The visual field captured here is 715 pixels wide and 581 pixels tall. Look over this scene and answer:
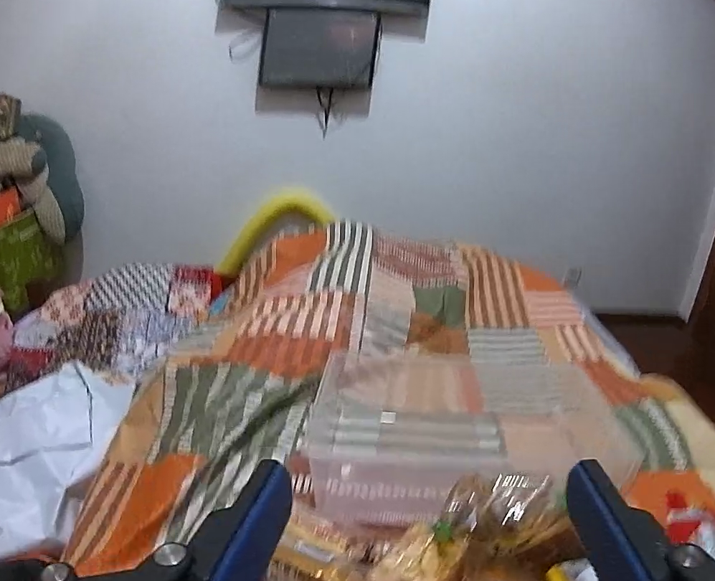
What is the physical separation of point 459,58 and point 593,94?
0.60 meters

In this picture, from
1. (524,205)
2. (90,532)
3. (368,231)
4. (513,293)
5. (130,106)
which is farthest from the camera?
(524,205)

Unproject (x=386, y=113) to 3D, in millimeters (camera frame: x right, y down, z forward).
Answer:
(87, -652, 1531)

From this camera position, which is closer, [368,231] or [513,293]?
[513,293]

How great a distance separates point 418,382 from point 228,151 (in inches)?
53.11

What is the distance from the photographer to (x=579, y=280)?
189.9 cm

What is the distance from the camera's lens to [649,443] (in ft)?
1.18

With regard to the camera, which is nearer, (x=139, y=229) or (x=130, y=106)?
(x=130, y=106)

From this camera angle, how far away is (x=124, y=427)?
458mm

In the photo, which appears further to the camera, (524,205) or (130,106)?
(524,205)

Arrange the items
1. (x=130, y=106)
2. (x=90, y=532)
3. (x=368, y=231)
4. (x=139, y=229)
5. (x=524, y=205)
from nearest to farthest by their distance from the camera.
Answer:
(x=90, y=532) → (x=368, y=231) → (x=130, y=106) → (x=139, y=229) → (x=524, y=205)

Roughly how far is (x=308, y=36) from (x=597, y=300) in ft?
5.81

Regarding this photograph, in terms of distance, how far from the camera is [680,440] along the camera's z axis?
1.180 feet

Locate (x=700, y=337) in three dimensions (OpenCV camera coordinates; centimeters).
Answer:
(183.7, 19.9, 184.8)

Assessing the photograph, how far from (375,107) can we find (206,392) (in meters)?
1.34

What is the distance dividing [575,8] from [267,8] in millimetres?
1186

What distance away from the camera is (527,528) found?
0.745ft

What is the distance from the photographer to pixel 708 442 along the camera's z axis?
360mm

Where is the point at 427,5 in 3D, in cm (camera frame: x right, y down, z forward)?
(19.4, -102.1, 131.5)

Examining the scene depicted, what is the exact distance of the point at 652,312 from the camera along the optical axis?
2.03m

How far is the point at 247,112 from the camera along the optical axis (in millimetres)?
1472

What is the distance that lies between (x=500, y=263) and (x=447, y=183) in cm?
84.9

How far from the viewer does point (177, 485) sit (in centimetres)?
33.2
